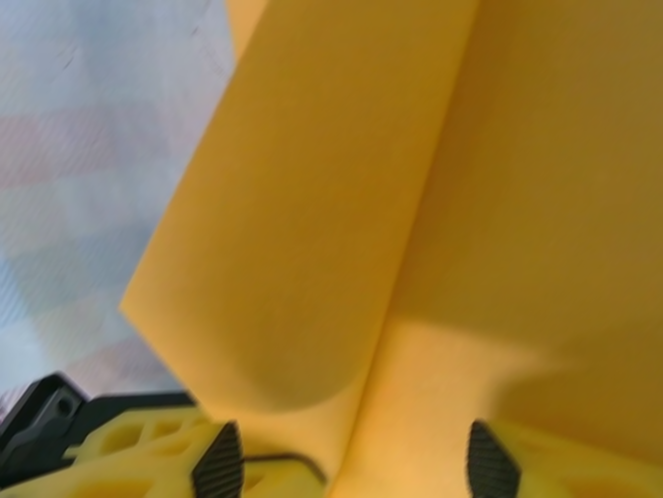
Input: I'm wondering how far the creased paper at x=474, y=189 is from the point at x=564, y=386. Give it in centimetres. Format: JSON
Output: {"value_cm": 3.7}
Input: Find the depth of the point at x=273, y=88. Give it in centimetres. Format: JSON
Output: {"value_cm": 7.4}
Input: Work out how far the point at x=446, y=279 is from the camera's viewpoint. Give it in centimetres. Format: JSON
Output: {"value_cm": 9.1}
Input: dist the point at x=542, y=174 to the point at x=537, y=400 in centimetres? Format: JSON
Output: {"value_cm": 4.1}
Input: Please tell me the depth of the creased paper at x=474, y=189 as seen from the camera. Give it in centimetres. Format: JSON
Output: {"value_cm": 8.1}
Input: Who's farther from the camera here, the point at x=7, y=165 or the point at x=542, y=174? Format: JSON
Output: {"value": "point at x=7, y=165"}
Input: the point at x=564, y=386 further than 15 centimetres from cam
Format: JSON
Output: {"value": false}
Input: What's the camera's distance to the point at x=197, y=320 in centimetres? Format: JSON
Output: {"value_cm": 9.2}
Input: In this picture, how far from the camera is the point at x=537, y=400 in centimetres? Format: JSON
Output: {"value_cm": 8.5}
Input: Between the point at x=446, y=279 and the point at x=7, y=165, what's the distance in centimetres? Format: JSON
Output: {"value_cm": 26.6}
